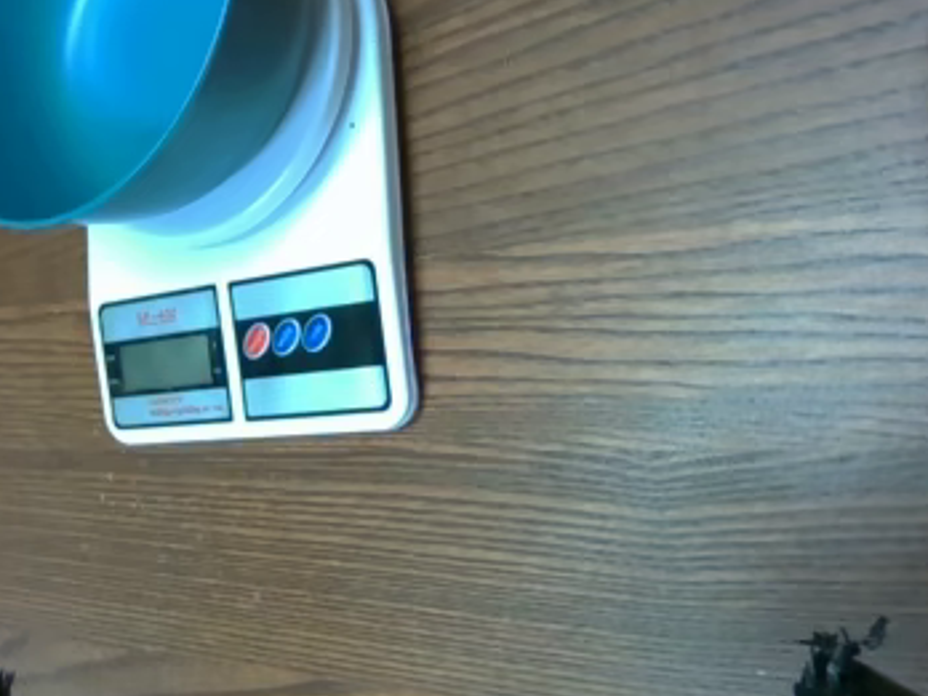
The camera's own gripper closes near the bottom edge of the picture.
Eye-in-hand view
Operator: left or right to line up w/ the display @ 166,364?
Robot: Pretty sure it's left.
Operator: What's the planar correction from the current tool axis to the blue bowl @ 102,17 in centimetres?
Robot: Move 12.5 centimetres to the left and 5.8 centimetres up.
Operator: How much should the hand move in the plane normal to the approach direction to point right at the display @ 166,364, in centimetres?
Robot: Aligning the claw with the display @ 166,364 in the gripper frame takes 10.2 centimetres to the left and 7.5 centimetres down.
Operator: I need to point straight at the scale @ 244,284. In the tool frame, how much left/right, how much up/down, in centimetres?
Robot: Aligning the claw with the scale @ 244,284 in the end effector's frame takes 6.5 centimetres to the left and 3.8 centimetres down.
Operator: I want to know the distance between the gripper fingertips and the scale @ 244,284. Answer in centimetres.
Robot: About 26.3 centimetres from the scale @ 244,284.
